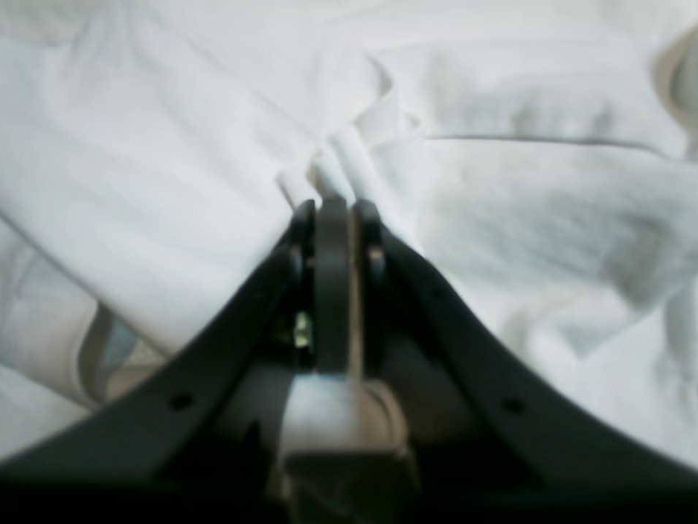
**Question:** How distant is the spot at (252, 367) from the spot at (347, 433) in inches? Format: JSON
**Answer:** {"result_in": 1.6}

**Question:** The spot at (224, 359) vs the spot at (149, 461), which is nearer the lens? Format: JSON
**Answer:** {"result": "spot at (149, 461)"}

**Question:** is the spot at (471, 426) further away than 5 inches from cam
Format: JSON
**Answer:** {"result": false}

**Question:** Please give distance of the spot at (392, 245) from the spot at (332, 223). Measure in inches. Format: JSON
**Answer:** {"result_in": 0.7}

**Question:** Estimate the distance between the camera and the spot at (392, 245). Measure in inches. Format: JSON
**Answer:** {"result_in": 3.9}

